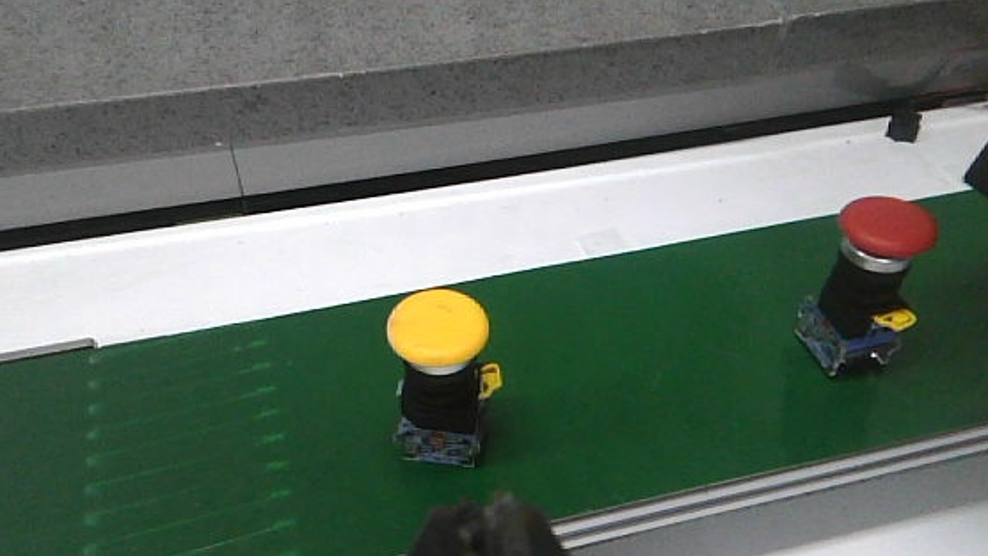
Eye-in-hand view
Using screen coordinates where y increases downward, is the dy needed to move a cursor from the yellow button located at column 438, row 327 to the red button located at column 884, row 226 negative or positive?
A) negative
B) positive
A)
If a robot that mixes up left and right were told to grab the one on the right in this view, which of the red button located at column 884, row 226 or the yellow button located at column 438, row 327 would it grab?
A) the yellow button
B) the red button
A)
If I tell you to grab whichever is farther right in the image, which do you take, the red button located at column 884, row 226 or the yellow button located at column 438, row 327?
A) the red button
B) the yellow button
A)
